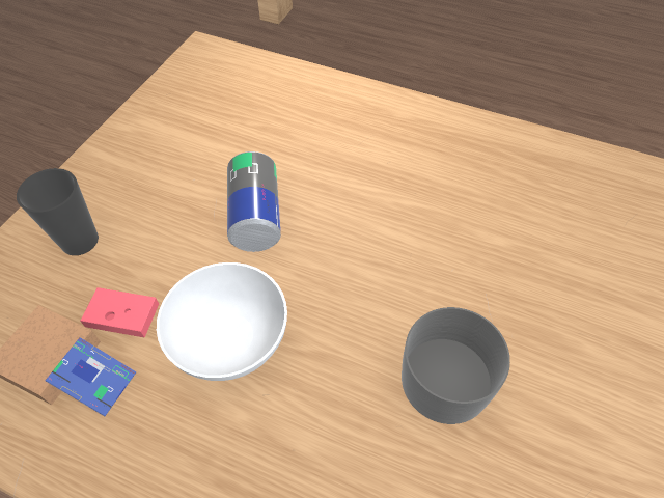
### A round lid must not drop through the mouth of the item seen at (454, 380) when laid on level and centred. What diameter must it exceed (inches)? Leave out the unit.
4

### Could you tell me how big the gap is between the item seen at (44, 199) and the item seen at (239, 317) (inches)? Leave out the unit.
6

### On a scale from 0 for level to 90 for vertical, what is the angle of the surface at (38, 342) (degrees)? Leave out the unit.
0

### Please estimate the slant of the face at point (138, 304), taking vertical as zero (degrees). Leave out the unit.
90

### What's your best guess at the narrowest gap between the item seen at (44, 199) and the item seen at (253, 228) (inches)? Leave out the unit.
7

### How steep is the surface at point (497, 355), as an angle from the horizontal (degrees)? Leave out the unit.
88

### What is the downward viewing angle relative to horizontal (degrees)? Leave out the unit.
55

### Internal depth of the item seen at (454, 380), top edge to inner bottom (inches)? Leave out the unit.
3

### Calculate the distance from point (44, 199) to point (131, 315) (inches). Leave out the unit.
7

